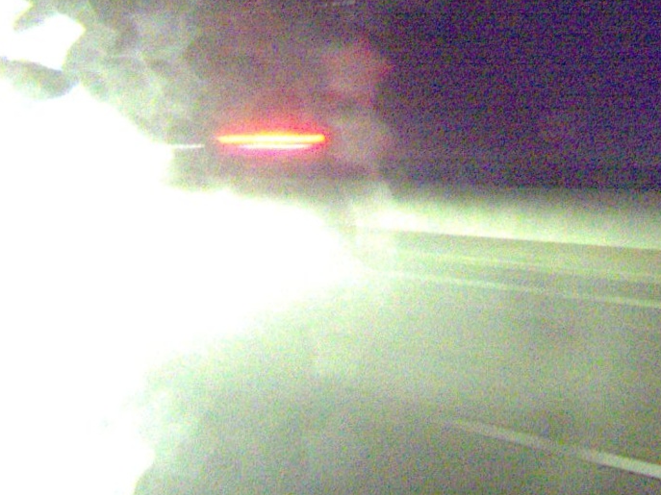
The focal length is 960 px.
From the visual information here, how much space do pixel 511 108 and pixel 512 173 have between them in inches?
955

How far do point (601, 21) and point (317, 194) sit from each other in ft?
101

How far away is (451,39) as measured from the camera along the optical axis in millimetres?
42090

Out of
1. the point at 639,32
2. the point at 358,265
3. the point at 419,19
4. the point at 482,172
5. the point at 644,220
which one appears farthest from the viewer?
the point at 419,19

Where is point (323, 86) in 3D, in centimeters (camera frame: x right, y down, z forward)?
(-24, -615, 3727)

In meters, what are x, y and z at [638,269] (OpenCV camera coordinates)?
(3.19, 0.23, 9.81)

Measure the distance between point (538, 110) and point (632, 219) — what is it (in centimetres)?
2744

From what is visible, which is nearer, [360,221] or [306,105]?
[360,221]

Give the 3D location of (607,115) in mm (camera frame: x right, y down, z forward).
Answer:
(10327, -4718, 34743)

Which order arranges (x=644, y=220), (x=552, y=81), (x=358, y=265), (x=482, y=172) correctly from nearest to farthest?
1. (x=644, y=220)
2. (x=358, y=265)
3. (x=482, y=172)
4. (x=552, y=81)

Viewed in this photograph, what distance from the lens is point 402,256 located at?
12.1 m

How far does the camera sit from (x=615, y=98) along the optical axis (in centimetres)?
3556

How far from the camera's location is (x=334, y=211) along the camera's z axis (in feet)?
43.5

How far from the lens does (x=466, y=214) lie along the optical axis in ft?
38.1

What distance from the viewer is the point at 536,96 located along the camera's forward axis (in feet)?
124

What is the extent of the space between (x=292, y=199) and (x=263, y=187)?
73cm

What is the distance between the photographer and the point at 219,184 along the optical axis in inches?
596

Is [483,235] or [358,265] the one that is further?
[358,265]

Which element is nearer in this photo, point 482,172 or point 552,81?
point 482,172

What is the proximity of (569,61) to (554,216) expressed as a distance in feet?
99.3

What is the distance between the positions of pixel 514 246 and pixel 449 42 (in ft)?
106

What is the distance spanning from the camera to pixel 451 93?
39.2m

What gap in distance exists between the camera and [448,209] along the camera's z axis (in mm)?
11797
